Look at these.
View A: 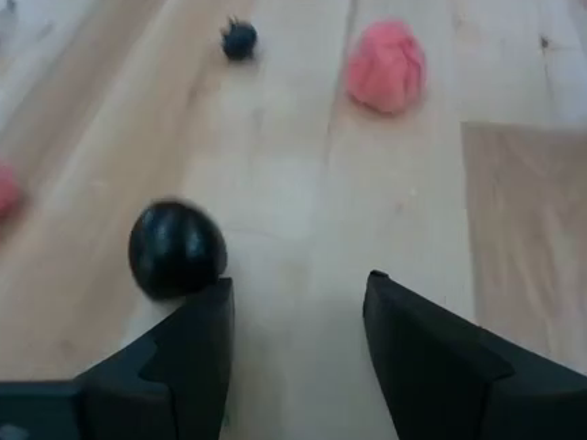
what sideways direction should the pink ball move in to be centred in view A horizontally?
left
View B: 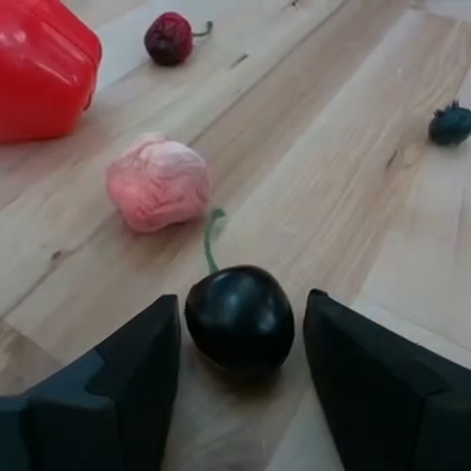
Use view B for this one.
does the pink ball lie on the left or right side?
left
